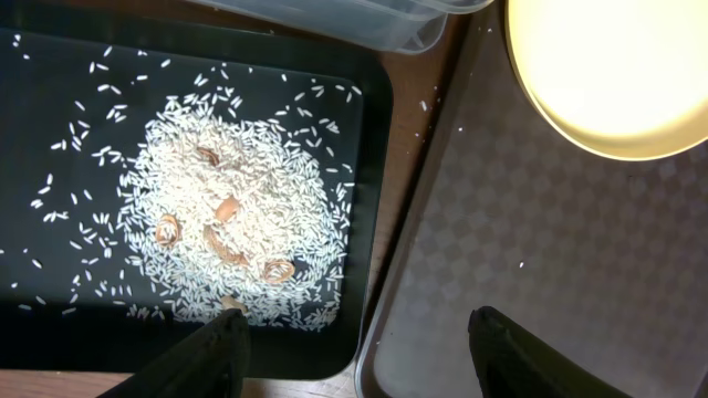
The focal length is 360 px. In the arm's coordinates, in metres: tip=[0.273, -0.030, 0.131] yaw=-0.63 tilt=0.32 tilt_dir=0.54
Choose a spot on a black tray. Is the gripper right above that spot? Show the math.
Black tray: at (32, 331)
Spot straight below the gripper: (327, 217)
Gap right in the image ≈ -0.182 m
Gap up in the image ≈ -0.070 m
Image right, in the arm's axes = (cos(yaw), sin(yaw)) = (cos(-0.63), sin(-0.63)) = (0.808, -0.589)
Image up, in the arm's axes = (-sin(yaw), cos(yaw)) = (0.589, 0.808)
Move = gap right × image right + gap up × image up = -0.182 × (0.808, -0.589) + (-0.070) × (0.589, 0.808) = (-0.188, 0.051) m
Target = tip + move = (0.273, -0.030) + (-0.188, 0.051) = (0.085, 0.021) m
Length of the move = √((-0.188)² + 0.051²) = 0.195 m
Lined up (within 0.02 m)? 0.195 ≥ 0.02, so no
